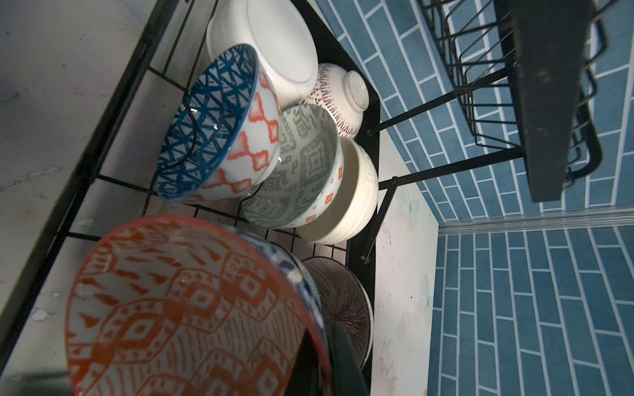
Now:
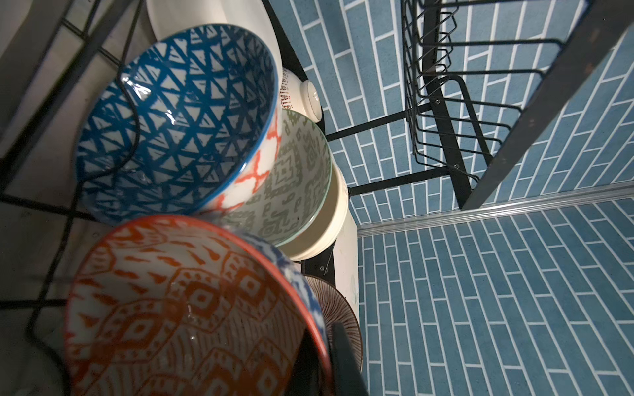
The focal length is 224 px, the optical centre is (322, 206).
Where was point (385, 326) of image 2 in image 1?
[466, 341]
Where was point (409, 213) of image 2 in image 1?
[512, 210]
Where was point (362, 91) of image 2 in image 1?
[435, 69]
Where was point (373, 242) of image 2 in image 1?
[460, 243]
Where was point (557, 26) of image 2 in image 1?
out of view
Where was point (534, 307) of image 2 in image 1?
out of view
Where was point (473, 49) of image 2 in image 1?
out of view
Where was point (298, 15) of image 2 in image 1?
[359, 5]
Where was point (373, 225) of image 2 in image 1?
[461, 223]
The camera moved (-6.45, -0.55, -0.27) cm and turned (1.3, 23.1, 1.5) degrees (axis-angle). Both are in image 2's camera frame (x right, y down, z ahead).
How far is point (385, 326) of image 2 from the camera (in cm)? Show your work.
Same point in image 1: (466, 341)
Lens distortion: small, but non-square pixels can throw off triangulation
Estimated depth ≈ 68.2 cm
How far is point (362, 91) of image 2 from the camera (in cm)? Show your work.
Same point in image 1: (435, 69)
Lens distortion: small, but non-square pixels can throw off triangulation
Estimated depth ≈ 50.4 cm
